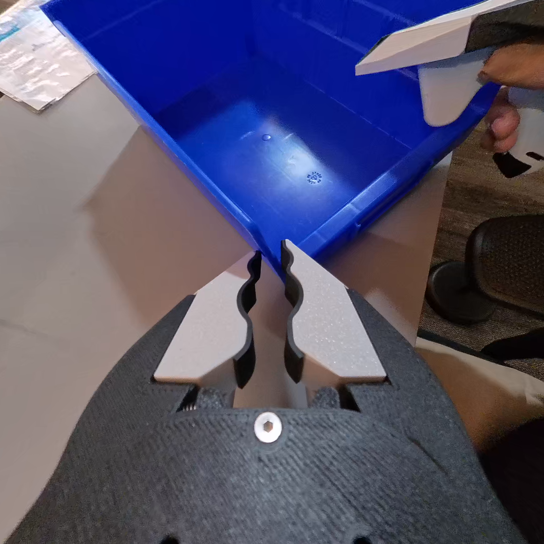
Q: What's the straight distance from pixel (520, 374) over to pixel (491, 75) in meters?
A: The distance is about 0.305 m.
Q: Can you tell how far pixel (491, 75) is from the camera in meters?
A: I'd estimate 0.137 m.
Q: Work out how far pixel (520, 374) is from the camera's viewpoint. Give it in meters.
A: The camera is 0.260 m from pixel (520, 374).
